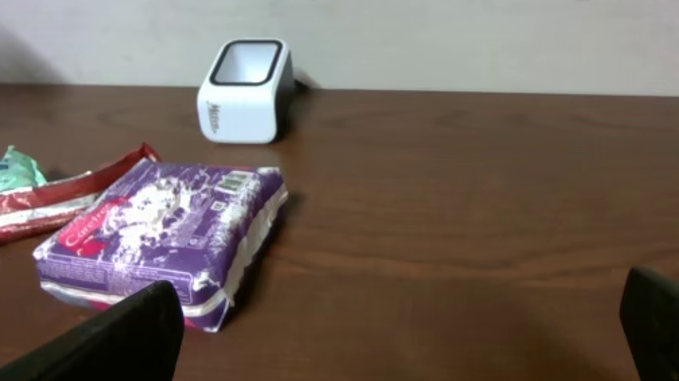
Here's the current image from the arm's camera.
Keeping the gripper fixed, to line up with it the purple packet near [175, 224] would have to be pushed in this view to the right.
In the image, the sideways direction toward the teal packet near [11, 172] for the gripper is left.
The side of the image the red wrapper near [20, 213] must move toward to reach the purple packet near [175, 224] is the right.
